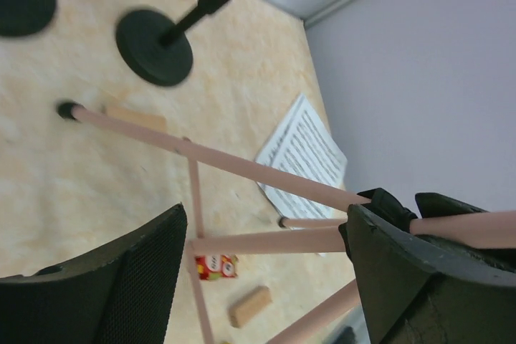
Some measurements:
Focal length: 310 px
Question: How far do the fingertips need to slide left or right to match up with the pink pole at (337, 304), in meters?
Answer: right 0.045

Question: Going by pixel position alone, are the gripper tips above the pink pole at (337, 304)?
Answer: yes

